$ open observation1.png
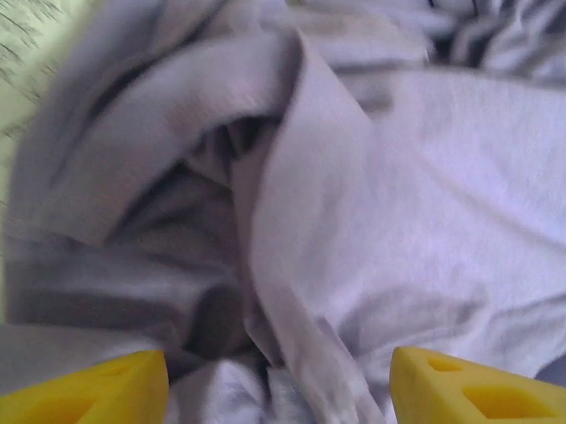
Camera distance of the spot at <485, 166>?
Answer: ~7 inches
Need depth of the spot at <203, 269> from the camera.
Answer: ~7 inches
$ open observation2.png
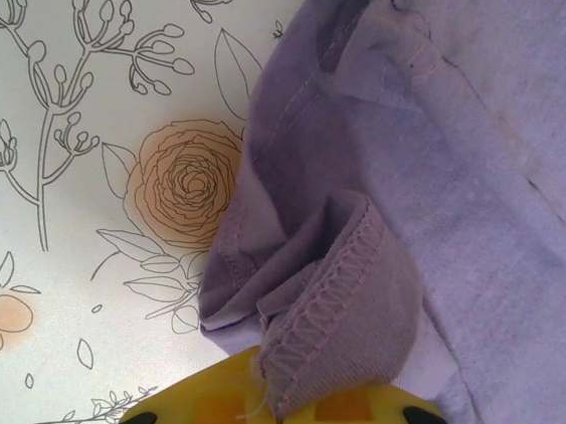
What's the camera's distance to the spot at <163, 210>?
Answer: ~5 inches
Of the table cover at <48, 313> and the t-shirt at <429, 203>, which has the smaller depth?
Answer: the table cover
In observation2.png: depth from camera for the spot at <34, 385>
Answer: ~4 inches
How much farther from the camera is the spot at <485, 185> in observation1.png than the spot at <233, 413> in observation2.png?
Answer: 4 inches
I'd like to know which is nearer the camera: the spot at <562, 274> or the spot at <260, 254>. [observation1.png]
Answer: the spot at <260, 254>
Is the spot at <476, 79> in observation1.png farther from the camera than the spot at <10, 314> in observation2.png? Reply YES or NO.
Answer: YES
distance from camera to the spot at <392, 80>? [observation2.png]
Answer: ~5 inches
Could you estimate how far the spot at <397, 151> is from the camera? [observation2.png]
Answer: ~5 inches
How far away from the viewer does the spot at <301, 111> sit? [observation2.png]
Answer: ~5 inches
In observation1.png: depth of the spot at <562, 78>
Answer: ~7 inches
